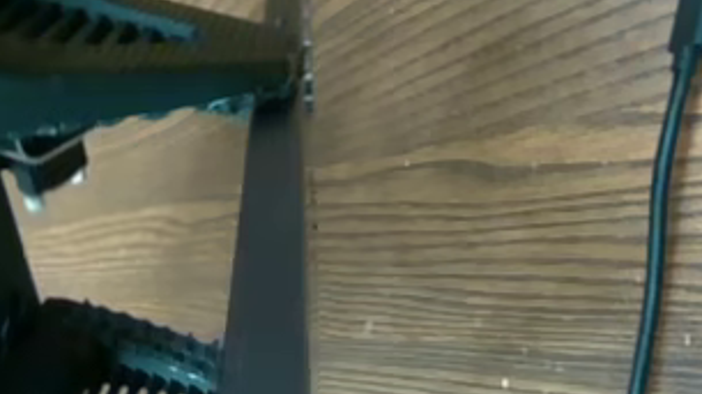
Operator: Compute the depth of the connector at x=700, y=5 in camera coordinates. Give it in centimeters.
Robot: About 20.4 centimeters from the camera.
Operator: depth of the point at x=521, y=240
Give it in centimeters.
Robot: The point at x=521, y=240 sits about 25.3 centimeters away.
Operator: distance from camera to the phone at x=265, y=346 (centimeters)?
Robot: The camera is 7.6 centimeters from the phone at x=265, y=346.
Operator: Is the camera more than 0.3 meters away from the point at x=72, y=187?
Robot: Yes
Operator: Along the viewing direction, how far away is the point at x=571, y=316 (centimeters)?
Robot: Depth: 24.0 centimeters.
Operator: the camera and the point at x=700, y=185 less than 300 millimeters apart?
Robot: Yes
